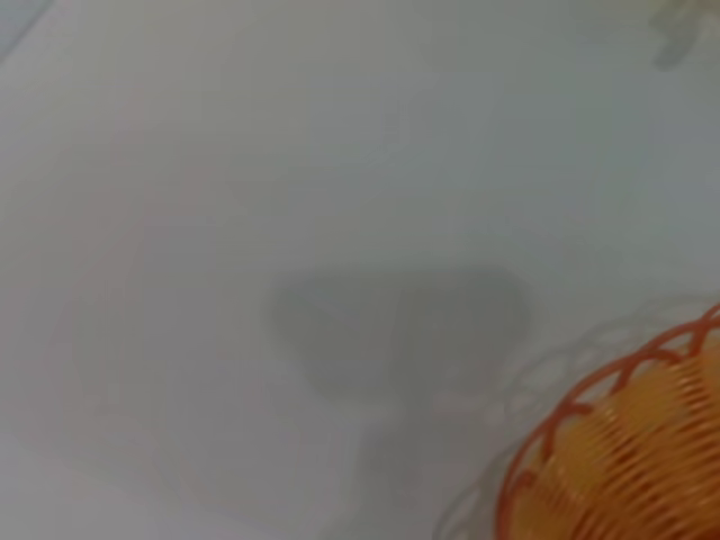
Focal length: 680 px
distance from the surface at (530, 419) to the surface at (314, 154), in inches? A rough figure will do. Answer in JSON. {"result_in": 7}
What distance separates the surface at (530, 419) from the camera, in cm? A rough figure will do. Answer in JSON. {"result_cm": 28}
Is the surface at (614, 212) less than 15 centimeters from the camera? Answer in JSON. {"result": false}
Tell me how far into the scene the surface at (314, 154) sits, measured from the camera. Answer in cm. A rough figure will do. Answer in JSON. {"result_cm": 36}
